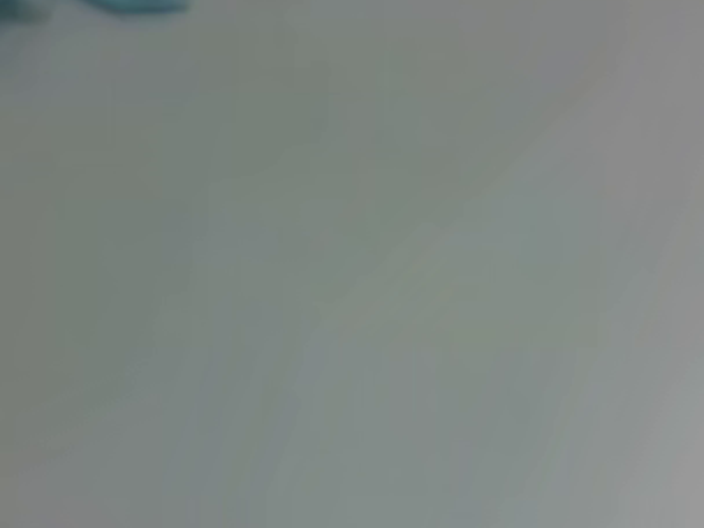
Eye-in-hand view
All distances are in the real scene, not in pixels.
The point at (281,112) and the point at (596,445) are 0.165 metres apart.
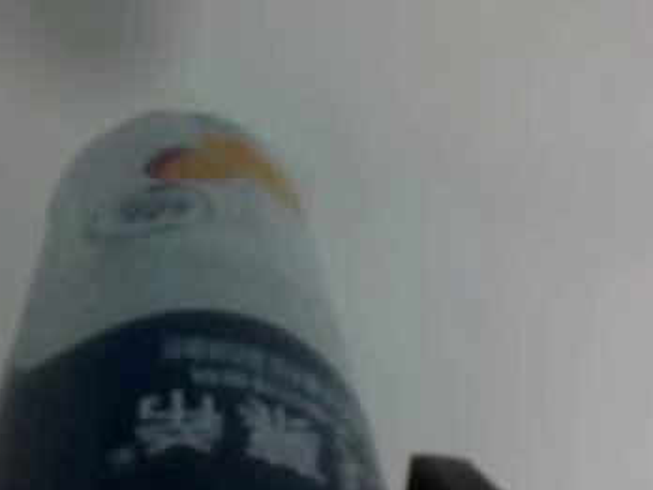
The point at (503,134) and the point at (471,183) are 0.016 metres apart.
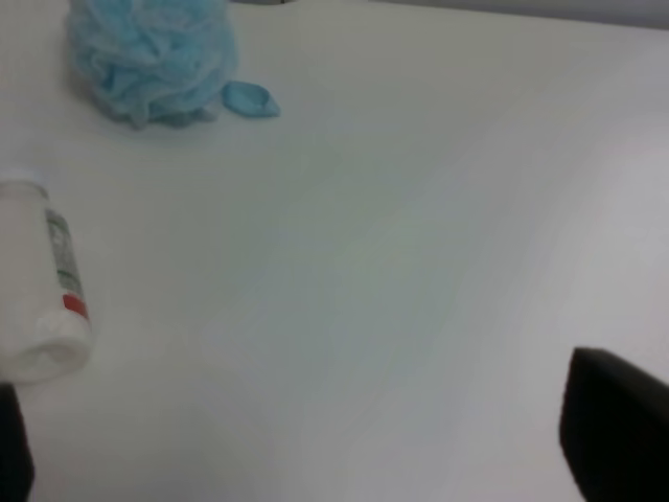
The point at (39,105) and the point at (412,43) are 0.324 metres apart.
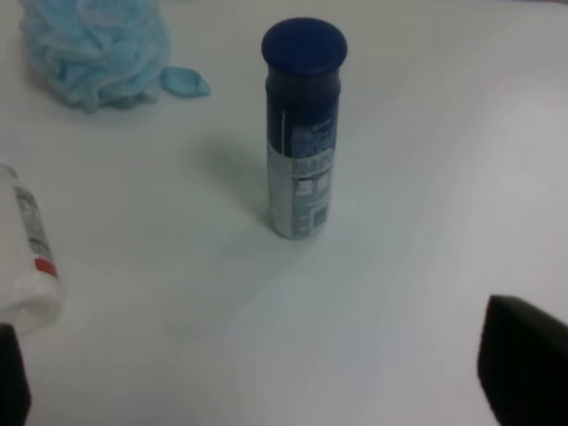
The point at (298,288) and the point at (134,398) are 0.136 metres apart.
